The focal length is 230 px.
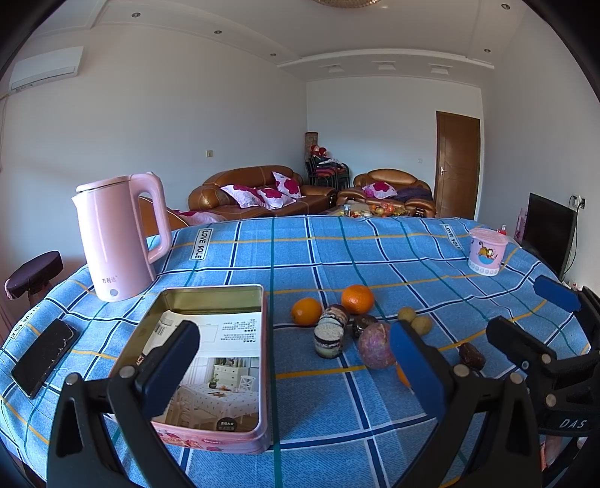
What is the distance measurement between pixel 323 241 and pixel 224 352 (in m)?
0.31

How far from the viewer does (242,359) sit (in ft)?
0.76

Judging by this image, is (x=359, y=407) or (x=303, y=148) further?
(x=303, y=148)

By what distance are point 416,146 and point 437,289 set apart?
4.17m

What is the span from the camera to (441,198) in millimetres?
3515

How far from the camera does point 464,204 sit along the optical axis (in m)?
3.33

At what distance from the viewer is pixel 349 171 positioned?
416.1 centimetres

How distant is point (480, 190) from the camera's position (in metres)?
3.06

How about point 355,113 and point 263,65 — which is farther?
point 355,113

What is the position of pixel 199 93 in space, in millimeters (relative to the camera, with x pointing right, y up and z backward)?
(-1149, 2001, -2111)

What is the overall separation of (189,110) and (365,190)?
9.012 feet

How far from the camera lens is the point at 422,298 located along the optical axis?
0.32 metres

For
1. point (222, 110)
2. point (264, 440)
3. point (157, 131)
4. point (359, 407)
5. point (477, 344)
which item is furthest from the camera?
point (222, 110)

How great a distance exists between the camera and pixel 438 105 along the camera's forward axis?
2.85 metres

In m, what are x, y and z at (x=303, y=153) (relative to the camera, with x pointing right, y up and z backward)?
(0.210, 2.080, -4.292)

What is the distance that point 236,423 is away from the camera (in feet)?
0.52

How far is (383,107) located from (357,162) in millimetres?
1248
